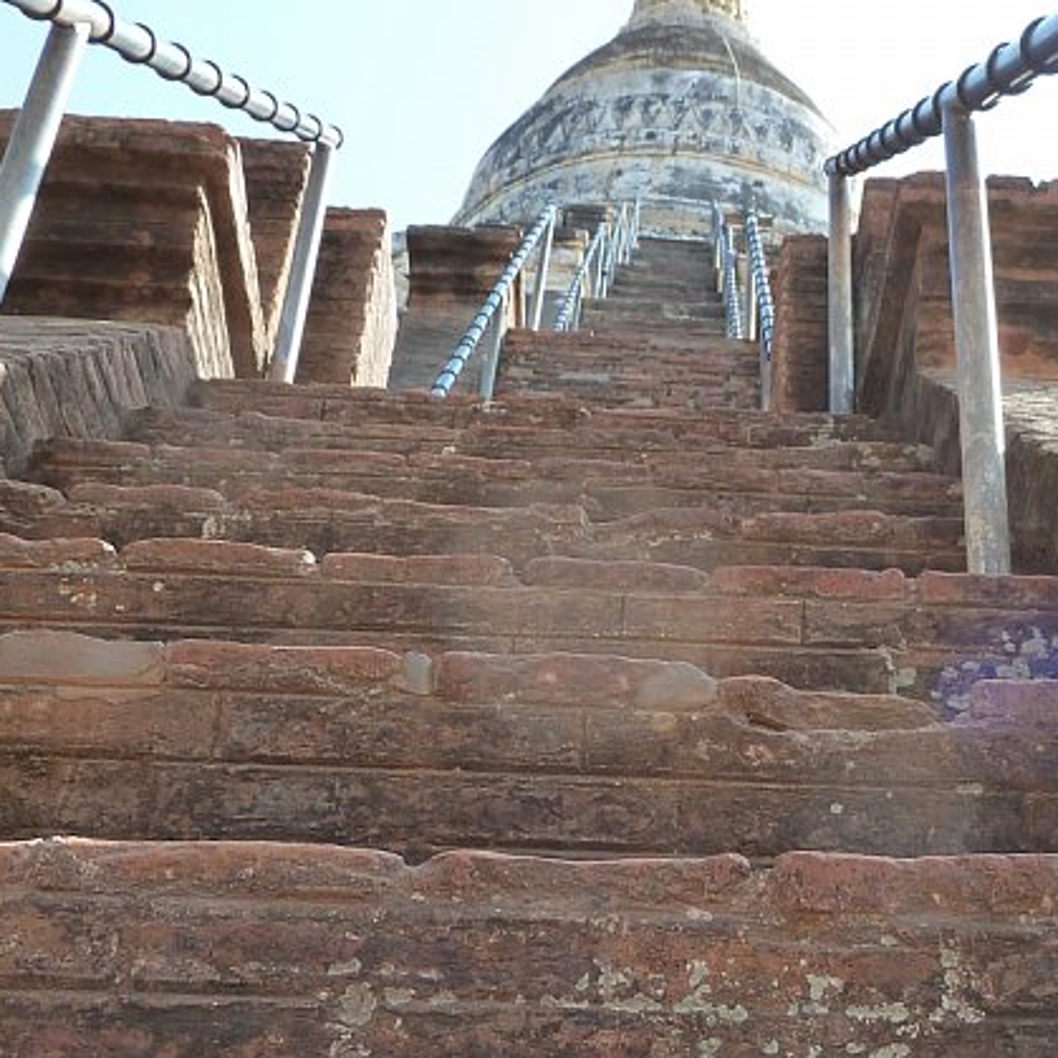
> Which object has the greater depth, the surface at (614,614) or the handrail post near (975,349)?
That would be the handrail post near (975,349).
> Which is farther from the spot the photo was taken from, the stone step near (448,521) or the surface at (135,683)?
The stone step near (448,521) sits farther back.
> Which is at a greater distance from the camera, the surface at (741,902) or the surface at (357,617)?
Probably the surface at (357,617).
